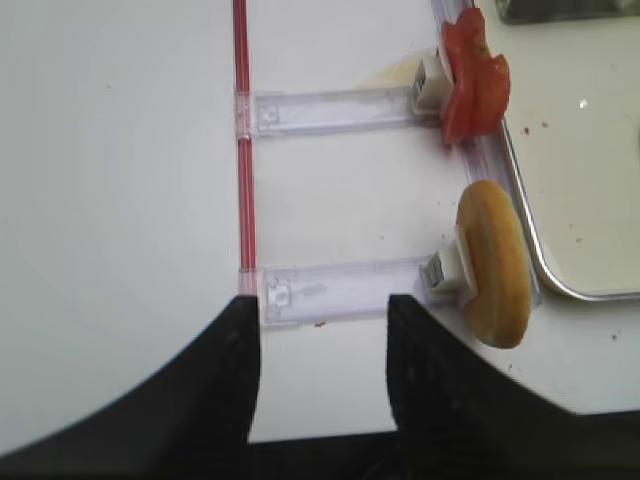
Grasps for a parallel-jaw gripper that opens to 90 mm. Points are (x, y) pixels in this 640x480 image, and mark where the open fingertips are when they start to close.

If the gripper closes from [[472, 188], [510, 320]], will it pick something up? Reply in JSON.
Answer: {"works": false, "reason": "slips"}

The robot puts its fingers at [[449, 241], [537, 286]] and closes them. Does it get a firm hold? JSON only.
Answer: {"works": true}

